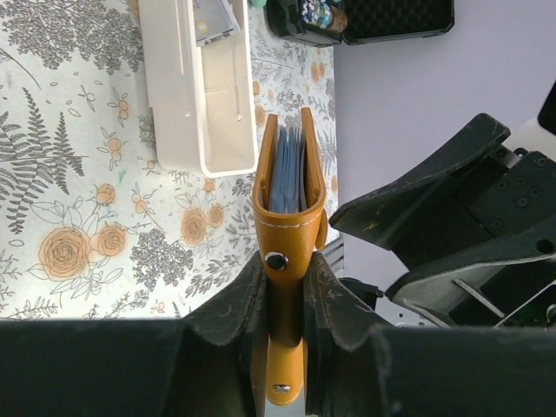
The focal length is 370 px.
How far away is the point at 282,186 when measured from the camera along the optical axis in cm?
11.3

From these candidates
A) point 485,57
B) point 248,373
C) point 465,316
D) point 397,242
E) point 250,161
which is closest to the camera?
point 248,373

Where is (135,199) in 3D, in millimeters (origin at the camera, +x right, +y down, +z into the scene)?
(-130, -8, 345)

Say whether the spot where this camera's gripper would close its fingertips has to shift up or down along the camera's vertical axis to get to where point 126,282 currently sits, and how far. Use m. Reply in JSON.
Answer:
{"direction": "down", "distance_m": 0.046}

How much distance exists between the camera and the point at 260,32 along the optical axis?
1.758ft

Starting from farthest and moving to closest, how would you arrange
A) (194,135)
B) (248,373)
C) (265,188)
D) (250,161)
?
(250,161), (194,135), (265,188), (248,373)

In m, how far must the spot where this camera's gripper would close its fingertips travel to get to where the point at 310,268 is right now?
0.03

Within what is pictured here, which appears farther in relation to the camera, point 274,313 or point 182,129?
point 182,129

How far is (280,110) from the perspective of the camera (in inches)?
23.31

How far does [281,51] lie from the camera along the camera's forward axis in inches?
23.53

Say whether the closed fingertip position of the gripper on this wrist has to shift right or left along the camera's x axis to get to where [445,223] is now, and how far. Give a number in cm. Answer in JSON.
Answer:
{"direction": "right", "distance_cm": 9.9}

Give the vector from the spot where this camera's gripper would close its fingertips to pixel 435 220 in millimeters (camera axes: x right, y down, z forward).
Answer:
(95, -13, 81)

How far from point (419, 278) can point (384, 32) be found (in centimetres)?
67.3

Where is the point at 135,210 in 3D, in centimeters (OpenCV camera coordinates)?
(-13.0, 0.2, 34.5)

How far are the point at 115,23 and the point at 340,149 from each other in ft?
1.98

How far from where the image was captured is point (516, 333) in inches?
1.26

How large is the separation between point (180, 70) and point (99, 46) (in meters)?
0.07

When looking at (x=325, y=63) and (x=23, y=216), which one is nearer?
(x=23, y=216)

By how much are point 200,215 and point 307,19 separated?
1.115 feet

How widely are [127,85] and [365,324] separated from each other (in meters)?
0.33

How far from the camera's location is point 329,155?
0.79m

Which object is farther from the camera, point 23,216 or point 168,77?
point 168,77

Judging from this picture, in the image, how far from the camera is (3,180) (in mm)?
251

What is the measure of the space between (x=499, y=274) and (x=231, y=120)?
0.31 metres

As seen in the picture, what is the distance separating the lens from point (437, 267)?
6.33 inches

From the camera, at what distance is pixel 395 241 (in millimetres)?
232

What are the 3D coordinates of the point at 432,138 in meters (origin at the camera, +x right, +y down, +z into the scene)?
(0.322, -0.146, 0.766)
